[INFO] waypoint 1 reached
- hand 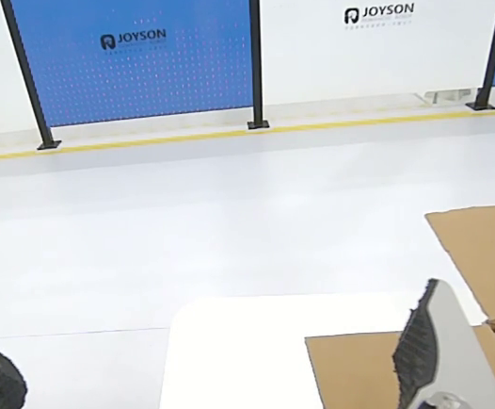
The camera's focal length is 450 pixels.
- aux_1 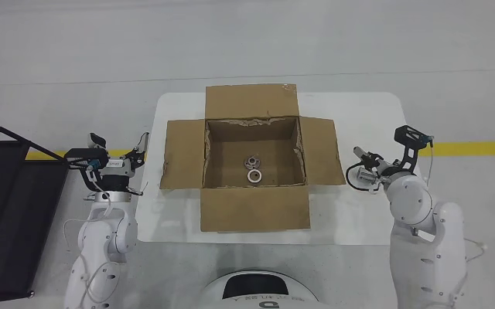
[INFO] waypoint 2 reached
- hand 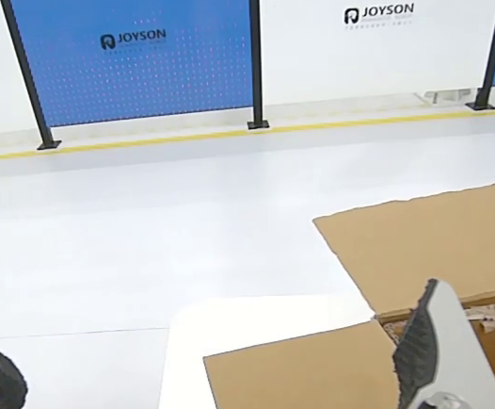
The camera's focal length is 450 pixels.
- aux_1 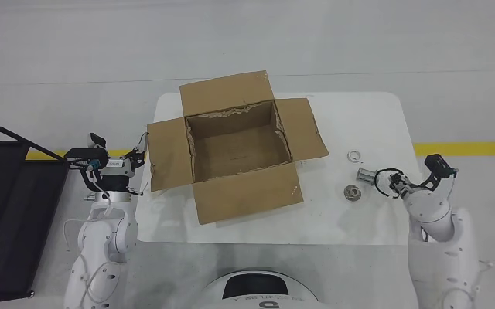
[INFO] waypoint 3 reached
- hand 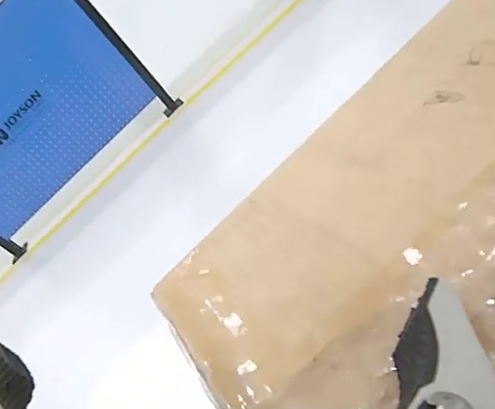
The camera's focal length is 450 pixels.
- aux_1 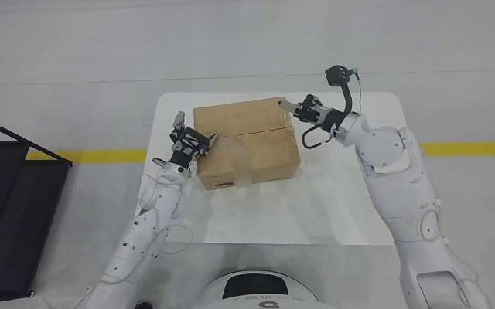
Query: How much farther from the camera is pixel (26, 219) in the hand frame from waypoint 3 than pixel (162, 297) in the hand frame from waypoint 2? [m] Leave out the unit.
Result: 1.20
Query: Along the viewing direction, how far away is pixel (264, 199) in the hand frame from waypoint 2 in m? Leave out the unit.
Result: 2.25
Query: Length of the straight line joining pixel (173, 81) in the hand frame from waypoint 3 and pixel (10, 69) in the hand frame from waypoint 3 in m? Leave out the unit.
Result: 0.95
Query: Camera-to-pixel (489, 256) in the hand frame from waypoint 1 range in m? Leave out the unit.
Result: 0.36
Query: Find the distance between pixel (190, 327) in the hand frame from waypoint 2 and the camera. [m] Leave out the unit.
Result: 0.54
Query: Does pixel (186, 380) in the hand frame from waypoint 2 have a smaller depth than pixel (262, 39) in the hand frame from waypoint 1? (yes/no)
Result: Yes
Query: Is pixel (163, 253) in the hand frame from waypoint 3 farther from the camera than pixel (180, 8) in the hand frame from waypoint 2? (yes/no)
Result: No
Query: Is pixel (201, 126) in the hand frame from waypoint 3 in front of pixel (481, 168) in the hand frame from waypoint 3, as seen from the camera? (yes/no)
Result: No
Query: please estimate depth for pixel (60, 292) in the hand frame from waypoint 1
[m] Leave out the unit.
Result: 1.65
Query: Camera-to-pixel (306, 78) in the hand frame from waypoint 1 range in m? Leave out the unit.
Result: 2.96
